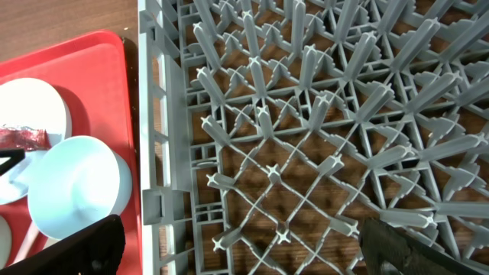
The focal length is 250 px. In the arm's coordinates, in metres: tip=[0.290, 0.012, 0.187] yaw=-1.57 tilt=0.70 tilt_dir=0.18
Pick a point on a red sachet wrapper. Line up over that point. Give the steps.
Red sachet wrapper: pixel (21, 137)
Spot straight below the gripper: (268, 211)
Offset right in the picture ≈ -0.341 m
Offset up in the picture ≈ 0.094 m
Picture right, in the arm's axes = (cos(yaw), sin(yaw)) = (cos(-1.57), sin(-1.57)) = (0.001, -1.000)
Picture up, in the arm's axes = (-sin(yaw), cos(yaw)) = (1.000, 0.001)
Move = offset right × picture right + offset up × picture up = -0.341 × (0.001, -1.000) + 0.094 × (1.000, 0.001) = (0.094, 0.341) m
New position = tip + move = (0.290, 0.012) + (0.094, 0.341) = (0.384, 0.353) m
Length of the move = √(0.094² + 0.341²) = 0.354 m
Already lined up (within 0.02 m)? 0.354 ≥ 0.02, so no
